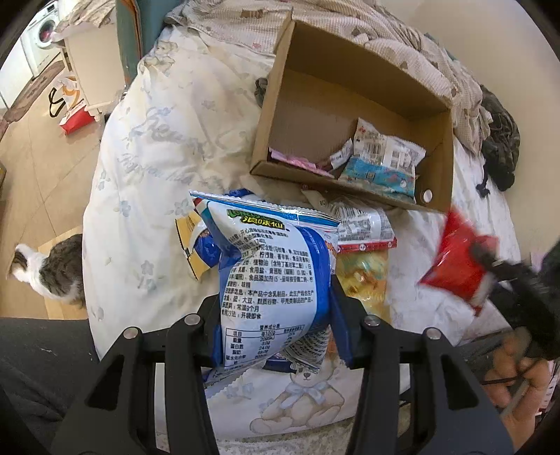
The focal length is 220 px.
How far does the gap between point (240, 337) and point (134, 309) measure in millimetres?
172

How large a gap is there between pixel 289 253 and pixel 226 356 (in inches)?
1.95

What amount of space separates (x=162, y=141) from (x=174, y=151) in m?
0.025

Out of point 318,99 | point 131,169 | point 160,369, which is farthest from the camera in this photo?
point 318,99

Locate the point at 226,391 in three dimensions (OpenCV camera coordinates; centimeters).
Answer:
(-5.5, 16.9, 16.5)

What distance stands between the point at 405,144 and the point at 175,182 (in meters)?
0.304

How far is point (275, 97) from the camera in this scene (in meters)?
0.169

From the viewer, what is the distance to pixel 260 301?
0.077 m

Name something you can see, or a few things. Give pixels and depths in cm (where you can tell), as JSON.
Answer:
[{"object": "bed", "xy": [158, 147], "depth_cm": 23.1}, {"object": "cardboard box", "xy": [350, 116], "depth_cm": 29.2}, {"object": "crumpled blanket", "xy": [403, 46]}]

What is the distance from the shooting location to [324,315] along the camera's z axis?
0.096 m

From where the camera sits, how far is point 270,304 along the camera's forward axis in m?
0.078

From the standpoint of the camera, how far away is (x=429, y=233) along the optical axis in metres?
0.321

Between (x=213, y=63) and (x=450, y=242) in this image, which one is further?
(x=213, y=63)

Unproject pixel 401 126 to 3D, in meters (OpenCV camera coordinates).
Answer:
(0.220, -0.179, 0.320)

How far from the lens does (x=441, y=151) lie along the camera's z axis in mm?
260

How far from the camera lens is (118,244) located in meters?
0.184

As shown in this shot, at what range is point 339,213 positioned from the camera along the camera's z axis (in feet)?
0.730

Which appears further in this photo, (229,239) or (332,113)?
(332,113)
